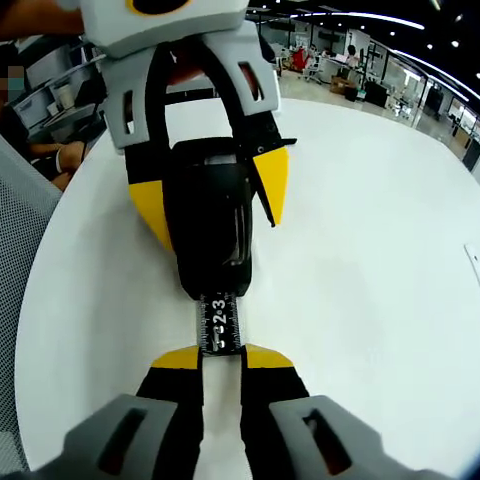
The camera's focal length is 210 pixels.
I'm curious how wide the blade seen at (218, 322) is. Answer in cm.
2.3 centimetres wide.
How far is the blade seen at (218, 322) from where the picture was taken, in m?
It's 0.119 metres away.
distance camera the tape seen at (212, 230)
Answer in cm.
Around 10.2 centimetres.
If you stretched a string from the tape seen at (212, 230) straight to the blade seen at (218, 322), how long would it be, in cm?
Around 5.5 centimetres.
